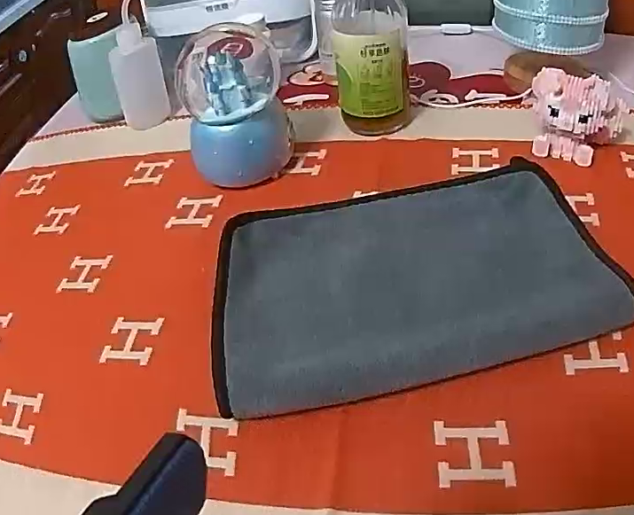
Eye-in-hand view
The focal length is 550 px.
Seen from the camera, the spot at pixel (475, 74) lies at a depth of 0.638 metres.
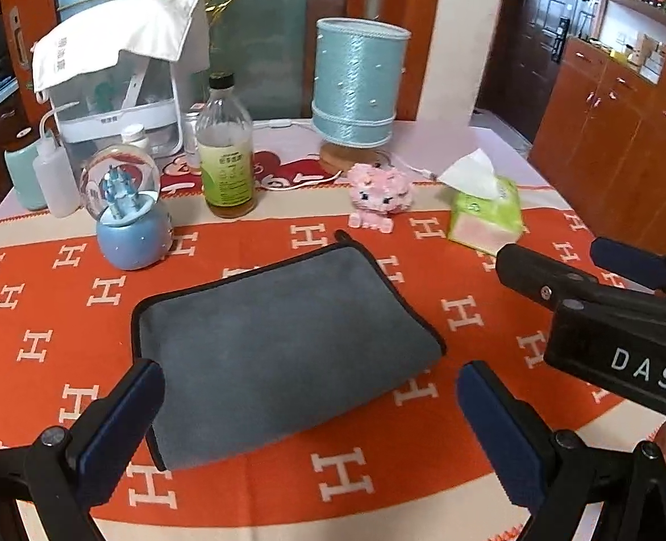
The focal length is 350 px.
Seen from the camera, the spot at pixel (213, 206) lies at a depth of 0.451 metres.
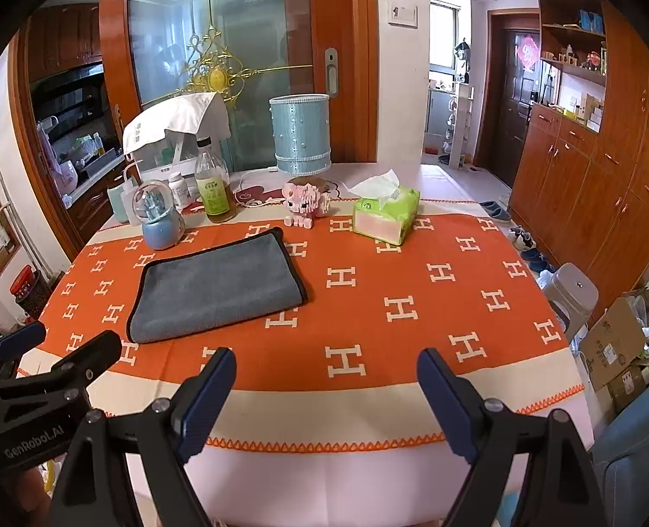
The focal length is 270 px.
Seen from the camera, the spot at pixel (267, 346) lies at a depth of 0.340 metres.
